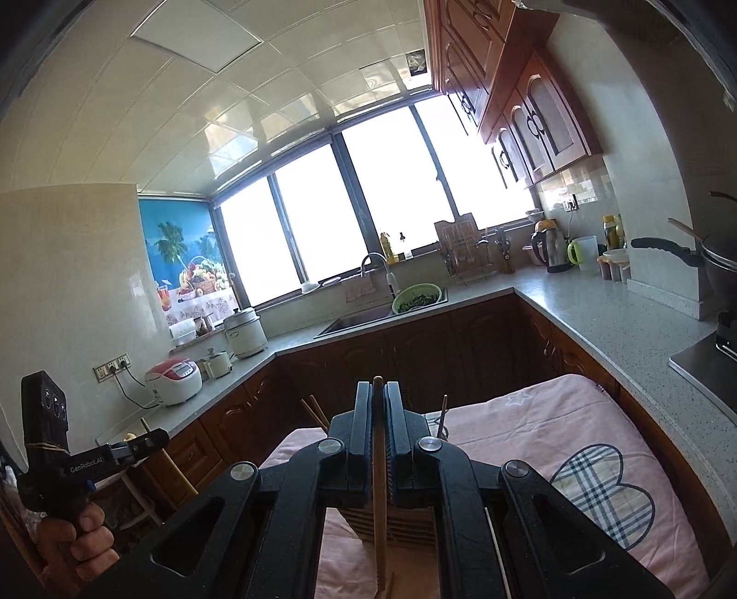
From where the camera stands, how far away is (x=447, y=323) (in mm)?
1301

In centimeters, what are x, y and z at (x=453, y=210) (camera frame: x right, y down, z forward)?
(52.1, -68.9, 172.3)

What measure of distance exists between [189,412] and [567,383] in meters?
1.283

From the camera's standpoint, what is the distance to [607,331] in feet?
1.595

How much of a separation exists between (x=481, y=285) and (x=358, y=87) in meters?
1.401

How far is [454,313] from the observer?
128.2 centimetres

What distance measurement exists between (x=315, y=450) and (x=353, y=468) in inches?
0.50

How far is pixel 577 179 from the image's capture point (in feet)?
3.209

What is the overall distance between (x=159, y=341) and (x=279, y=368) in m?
0.774

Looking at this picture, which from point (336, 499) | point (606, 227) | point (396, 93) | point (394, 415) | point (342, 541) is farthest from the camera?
point (396, 93)

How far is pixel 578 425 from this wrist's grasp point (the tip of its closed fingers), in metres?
0.425

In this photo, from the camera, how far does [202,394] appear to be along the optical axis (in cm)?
112.5

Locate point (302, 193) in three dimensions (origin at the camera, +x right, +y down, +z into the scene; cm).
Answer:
(-53.5, -91.2, 193.7)

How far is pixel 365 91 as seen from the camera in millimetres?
1394

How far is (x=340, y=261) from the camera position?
6.569 ft

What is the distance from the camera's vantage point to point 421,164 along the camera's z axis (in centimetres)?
171.0

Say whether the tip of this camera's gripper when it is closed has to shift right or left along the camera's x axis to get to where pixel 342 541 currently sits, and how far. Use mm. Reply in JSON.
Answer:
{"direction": "left", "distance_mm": 47}

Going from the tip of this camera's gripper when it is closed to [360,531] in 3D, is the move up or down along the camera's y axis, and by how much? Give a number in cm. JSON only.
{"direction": "down", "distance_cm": 25.3}

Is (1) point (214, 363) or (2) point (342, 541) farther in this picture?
(1) point (214, 363)

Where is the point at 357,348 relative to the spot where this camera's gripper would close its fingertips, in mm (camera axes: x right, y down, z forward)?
(-87, 127, 1309)

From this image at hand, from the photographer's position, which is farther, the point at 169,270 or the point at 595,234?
the point at 169,270

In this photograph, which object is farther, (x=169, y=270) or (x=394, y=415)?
(x=169, y=270)

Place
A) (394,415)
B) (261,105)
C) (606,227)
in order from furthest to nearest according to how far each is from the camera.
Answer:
(261,105) > (606,227) > (394,415)

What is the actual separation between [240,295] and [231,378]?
1.137 metres

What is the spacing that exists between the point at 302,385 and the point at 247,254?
125.0cm

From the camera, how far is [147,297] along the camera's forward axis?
4.244 ft

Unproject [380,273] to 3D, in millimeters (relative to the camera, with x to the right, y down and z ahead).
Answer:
(43, -269, 1813)
